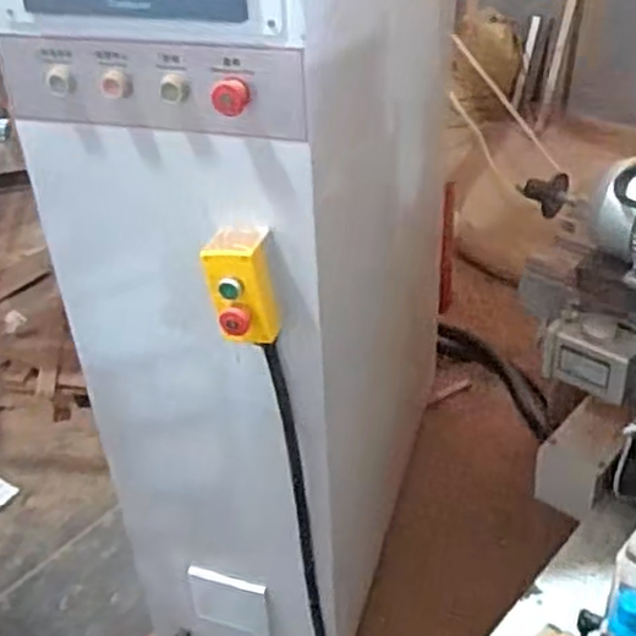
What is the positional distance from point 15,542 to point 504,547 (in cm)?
112.4

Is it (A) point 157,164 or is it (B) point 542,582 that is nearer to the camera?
(A) point 157,164

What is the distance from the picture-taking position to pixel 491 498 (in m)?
1.84

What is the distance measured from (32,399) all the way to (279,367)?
1.38 m

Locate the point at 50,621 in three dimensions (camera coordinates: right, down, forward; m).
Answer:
(-0.592, 0.671, 1.799)

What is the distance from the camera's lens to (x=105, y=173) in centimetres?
102.2

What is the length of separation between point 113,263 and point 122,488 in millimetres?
466

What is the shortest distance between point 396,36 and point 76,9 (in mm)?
500

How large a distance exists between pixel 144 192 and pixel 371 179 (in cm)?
38.2

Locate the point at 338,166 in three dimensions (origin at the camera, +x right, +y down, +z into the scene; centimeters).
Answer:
(2.6, -19.7, 104.8)

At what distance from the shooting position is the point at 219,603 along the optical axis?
4.871 feet

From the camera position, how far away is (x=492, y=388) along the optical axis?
2.23m

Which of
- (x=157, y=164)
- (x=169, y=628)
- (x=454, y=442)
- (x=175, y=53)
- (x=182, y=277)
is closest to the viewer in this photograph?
(x=175, y=53)

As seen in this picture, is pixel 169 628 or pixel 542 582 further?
pixel 169 628

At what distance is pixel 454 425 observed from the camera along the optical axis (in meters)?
2.05

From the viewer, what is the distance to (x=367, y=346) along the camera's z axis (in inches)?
52.02

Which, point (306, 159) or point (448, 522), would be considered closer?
point (306, 159)

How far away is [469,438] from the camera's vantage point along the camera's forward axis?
2005 mm

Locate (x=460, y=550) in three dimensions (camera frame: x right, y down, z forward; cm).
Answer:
(30.4, 49.8, 175.5)

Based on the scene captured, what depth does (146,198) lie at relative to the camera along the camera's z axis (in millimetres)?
1037

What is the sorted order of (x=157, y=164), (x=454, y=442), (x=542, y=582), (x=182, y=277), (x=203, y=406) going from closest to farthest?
1. (x=157, y=164)
2. (x=182, y=277)
3. (x=203, y=406)
4. (x=542, y=582)
5. (x=454, y=442)

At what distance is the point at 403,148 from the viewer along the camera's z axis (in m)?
1.43

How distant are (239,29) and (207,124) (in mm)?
124
